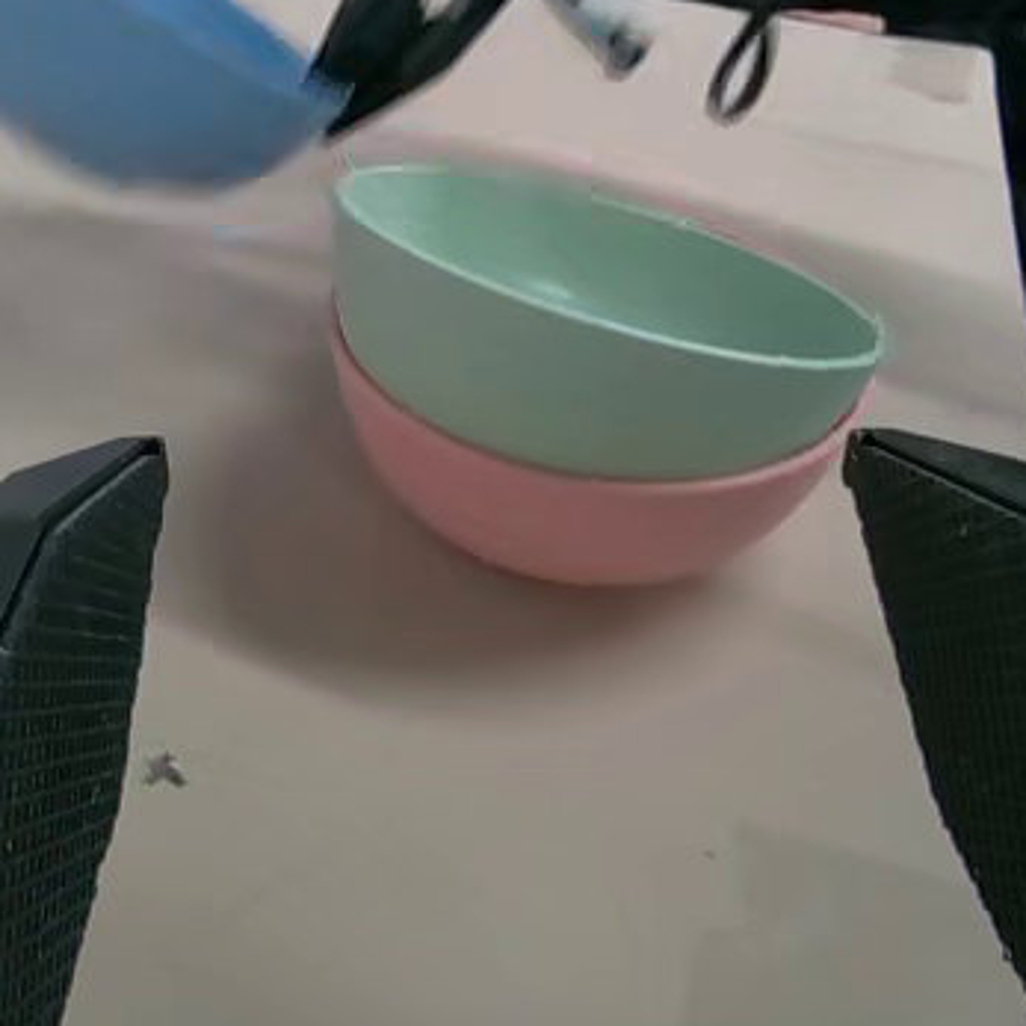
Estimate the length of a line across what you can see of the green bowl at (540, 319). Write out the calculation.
Real span ≈ 12.1 cm
Opposite edges: (336, 251), (841, 419)
Span in pixels = √((841 − 336)² + (419 − 251)²) = 532 px
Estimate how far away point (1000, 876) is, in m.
0.076
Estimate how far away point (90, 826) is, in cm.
7.9
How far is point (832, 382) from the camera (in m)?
0.249
